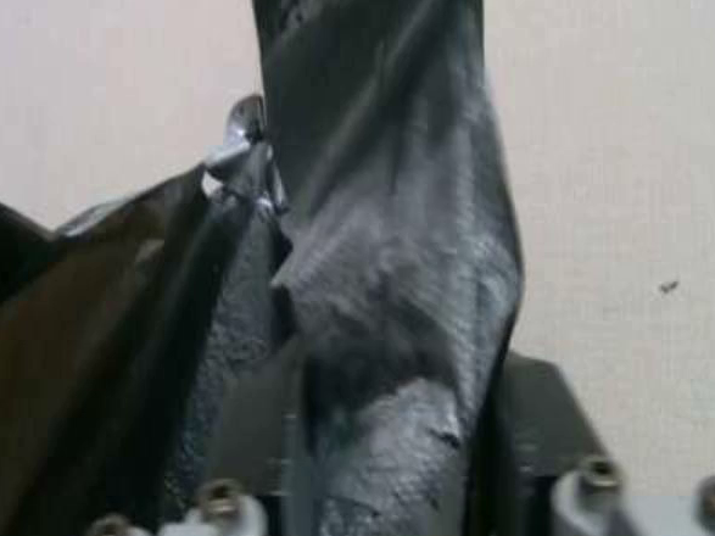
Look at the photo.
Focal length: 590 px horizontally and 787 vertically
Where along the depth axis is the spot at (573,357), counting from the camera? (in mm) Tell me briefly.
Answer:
The spot at (573,357) is at a depth of 203 mm.
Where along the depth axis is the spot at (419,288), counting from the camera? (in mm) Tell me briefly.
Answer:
The spot at (419,288) is at a depth of 104 mm.
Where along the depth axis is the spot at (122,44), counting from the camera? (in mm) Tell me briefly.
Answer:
The spot at (122,44) is at a depth of 334 mm.
